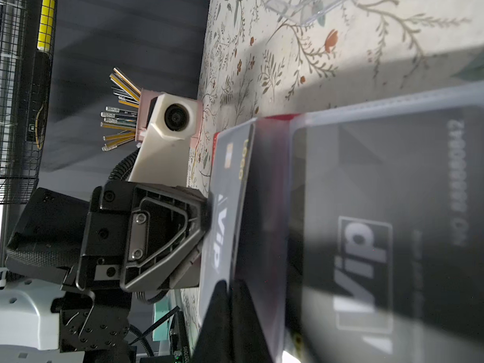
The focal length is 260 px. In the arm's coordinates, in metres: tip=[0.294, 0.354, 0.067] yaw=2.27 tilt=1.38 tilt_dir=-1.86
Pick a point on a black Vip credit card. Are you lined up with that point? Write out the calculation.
Black Vip credit card: pixel (362, 285)
Where the gripper would land if lowered vertically: (281, 297)
Offset right in the picture ~ 0.035 m
Offset up in the picture ~ 0.003 m
Picture right, in the arm's axes = (cos(yaw), sin(yaw)) = (cos(2.27), sin(2.27)) = (-0.644, 0.765)
Picture up, in the arm's axes = (-sin(yaw), cos(yaw)) = (-0.765, -0.644)
Move = offset right * picture right + offset up * picture up = 0.035 * (-0.644, 0.765) + 0.003 * (-0.765, -0.644) = (-0.025, 0.025) m
Target = tip + move = (0.294, 0.354) + (-0.025, 0.025) = (0.269, 0.379) m
Length of the move = sqrt((-0.025)**2 + 0.025**2) = 0.035 m
Lined up (within 0.02 m)? 0.035 >= 0.02, so no
